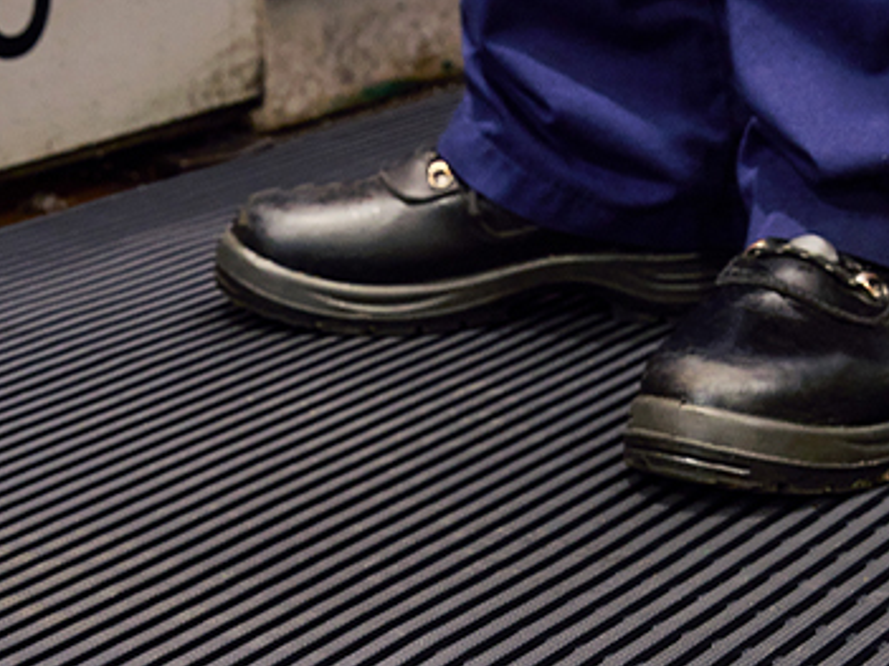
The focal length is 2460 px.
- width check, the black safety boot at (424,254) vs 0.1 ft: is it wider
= Yep.
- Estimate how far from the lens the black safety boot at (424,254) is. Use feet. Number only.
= 4.2
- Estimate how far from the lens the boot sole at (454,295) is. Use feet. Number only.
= 4.2
